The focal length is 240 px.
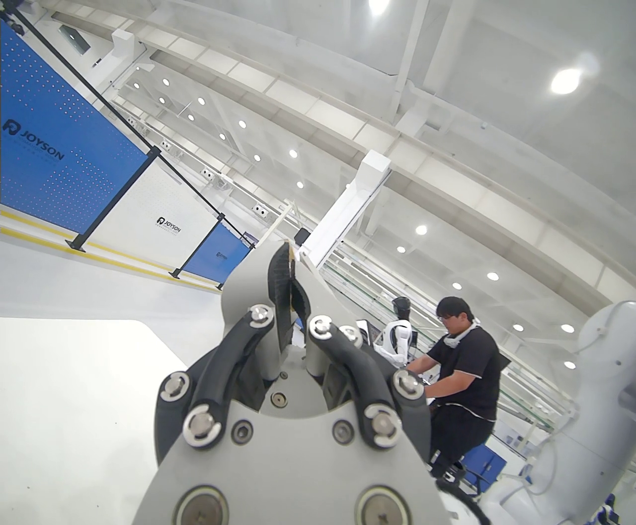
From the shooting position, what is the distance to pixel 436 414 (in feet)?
4.921

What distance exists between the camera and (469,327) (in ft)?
4.961

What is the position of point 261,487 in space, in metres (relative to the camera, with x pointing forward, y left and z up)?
(0.059, 0.010, -0.059)

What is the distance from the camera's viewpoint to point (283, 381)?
0.130 m

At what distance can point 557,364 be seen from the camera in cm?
629.0

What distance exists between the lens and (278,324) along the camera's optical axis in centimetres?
11.9

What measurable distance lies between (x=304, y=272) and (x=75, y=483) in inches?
14.87

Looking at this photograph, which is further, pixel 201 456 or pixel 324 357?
pixel 324 357

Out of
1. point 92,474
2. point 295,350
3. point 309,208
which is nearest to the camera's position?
point 295,350

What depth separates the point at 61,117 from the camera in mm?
1482

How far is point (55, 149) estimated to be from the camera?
5.078 feet

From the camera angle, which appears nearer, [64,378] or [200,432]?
[200,432]

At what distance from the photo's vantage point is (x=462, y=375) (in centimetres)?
129.6

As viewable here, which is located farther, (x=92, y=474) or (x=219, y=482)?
(x=92, y=474)

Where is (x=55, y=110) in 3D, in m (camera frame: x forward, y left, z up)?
(1.436, 1.661, 1.050)

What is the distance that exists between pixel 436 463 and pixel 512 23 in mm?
5563

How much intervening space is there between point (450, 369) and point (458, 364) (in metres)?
0.095

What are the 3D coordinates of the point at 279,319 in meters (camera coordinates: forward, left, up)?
(0.121, 0.011, -0.027)

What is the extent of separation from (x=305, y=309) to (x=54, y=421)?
0.407m

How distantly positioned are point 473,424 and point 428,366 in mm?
409

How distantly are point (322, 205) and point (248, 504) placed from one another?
831.4 centimetres

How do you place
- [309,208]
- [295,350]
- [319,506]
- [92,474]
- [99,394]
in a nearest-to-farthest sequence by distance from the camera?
[319,506], [295,350], [92,474], [99,394], [309,208]

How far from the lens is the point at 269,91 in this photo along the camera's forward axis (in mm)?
6130
